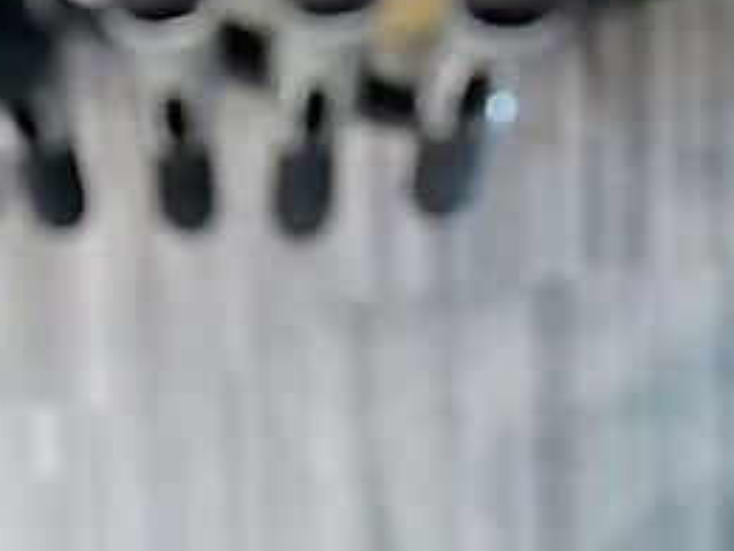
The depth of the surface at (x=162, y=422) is 75 centimetres.
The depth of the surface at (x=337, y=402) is 63 centimetres.
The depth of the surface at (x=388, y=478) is 60 centimetres.
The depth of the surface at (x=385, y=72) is 54 centimetres.
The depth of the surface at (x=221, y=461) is 71 centimetres.
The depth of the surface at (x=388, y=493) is 60 centimetres.
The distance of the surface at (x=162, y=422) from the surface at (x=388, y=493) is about 24 centimetres.
